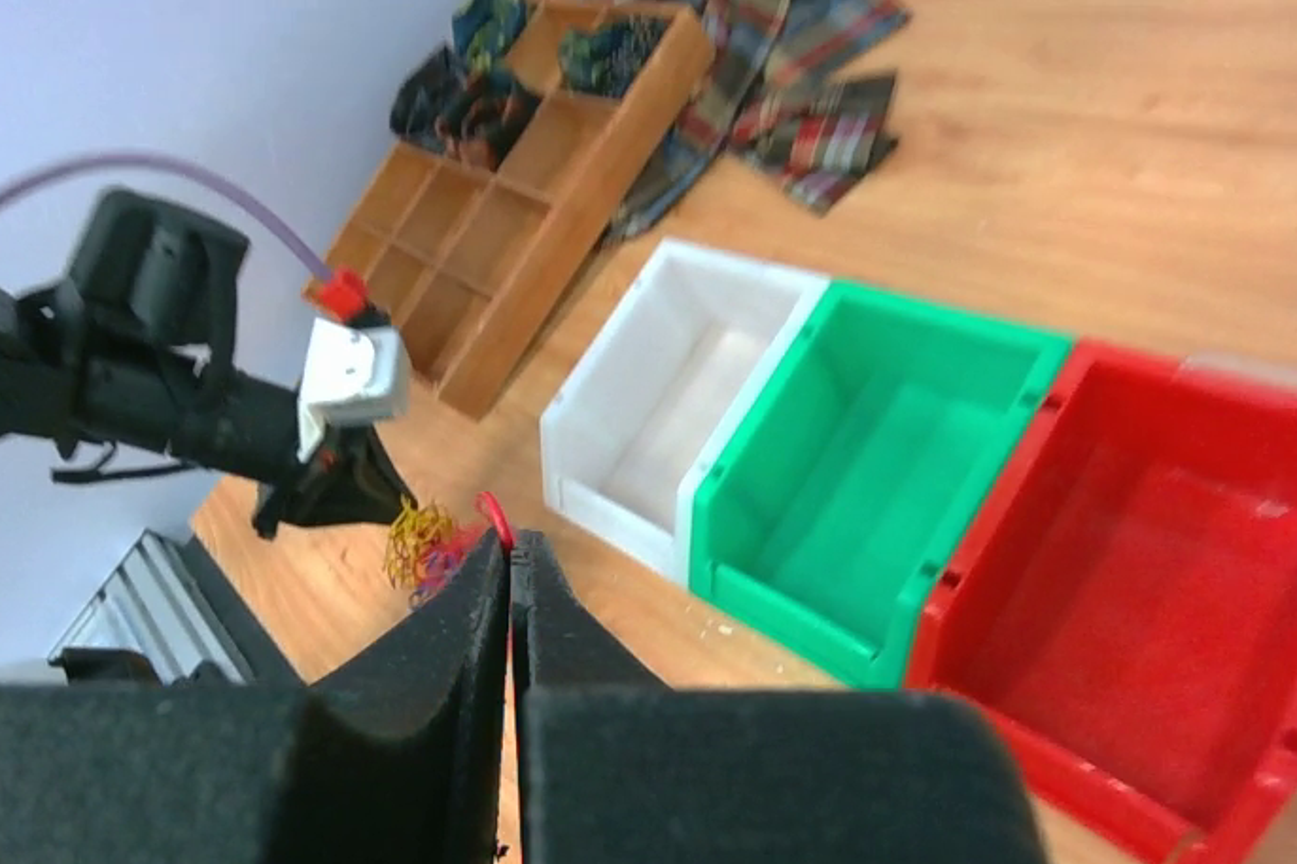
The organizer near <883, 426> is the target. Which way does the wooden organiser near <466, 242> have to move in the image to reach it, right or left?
right
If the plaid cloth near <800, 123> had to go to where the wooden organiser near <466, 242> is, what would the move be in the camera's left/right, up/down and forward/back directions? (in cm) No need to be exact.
25 to the left, 7 down, 8 forward
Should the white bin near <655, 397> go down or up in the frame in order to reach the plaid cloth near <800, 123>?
up
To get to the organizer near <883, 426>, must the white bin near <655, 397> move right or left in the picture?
right
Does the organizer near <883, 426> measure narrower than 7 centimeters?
nope
